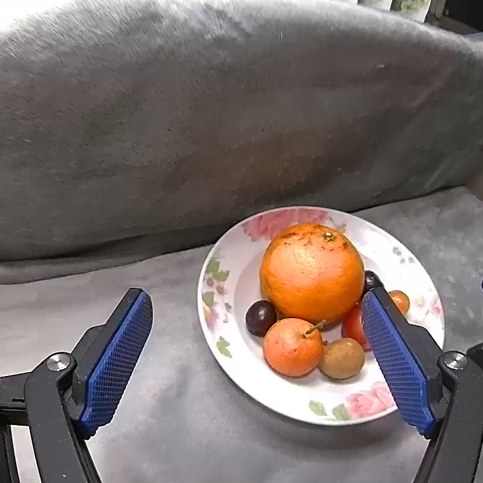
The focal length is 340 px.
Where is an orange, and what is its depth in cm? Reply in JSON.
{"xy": [311, 268], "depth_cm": 20.5}
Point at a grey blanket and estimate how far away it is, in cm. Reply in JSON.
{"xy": [84, 111], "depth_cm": 16.3}
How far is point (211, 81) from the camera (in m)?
0.185
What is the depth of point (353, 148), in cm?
28.2
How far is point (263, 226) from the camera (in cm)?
27.1
